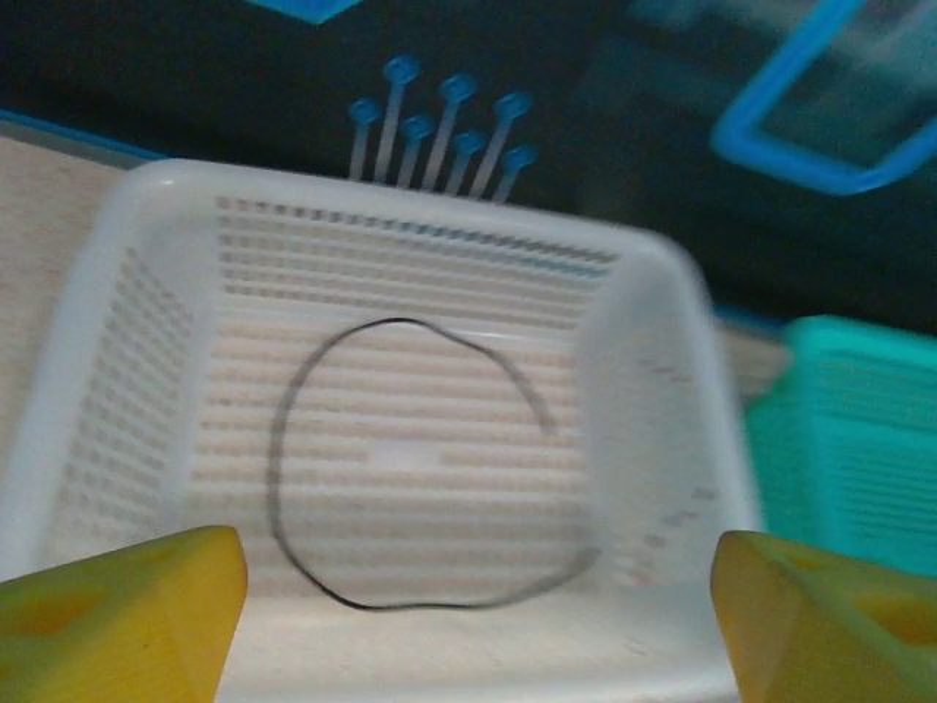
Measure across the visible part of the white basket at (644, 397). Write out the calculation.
Physical span: about 35.6 cm
Edges: (26, 408), (755, 502)
Span in the image = sqrt((755 - 26)^2 + (502 - 408)^2) = 735 px
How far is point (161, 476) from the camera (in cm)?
31.8
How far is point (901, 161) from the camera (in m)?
0.37
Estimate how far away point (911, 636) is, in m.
0.07
